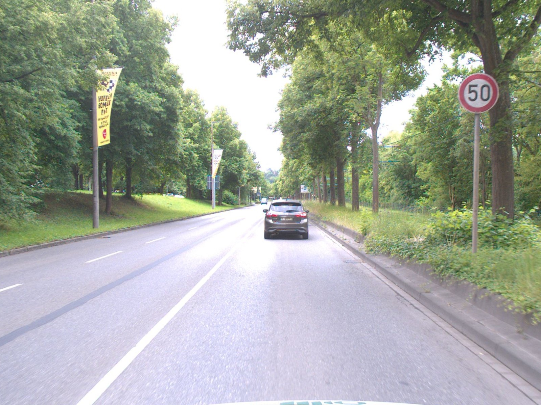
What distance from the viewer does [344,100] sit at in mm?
32801

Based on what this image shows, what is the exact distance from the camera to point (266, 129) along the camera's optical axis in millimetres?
42089

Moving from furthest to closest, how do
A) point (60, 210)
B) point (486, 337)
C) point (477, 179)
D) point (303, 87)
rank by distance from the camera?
point (477, 179) > point (303, 87) > point (60, 210) > point (486, 337)

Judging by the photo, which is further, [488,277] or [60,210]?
[60,210]

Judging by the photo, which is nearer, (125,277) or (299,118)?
(125,277)

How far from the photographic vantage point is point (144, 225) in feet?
105

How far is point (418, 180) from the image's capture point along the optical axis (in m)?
78.9

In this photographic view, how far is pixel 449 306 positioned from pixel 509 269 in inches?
36.6

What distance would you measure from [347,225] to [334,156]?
22948 mm

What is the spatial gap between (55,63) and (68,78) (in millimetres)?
615

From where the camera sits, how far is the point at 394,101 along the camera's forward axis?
17.0 metres

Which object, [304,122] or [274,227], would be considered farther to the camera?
[304,122]

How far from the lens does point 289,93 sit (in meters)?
34.8

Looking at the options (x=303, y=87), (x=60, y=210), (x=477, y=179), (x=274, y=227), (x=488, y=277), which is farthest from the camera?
(x=477, y=179)

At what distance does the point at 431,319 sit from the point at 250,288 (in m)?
3.45

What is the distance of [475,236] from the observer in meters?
11.3

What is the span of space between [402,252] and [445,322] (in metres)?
4.72

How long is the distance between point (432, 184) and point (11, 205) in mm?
59027

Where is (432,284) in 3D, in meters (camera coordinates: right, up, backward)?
(2.66, -1.28, -8.84)

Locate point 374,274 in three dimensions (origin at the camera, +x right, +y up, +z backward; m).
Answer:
(2.15, -1.42, -11.22)

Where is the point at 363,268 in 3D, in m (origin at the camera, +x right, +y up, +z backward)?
(2.11, -1.42, -12.33)

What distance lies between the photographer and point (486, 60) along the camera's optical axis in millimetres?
11851

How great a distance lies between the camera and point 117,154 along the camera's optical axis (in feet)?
109
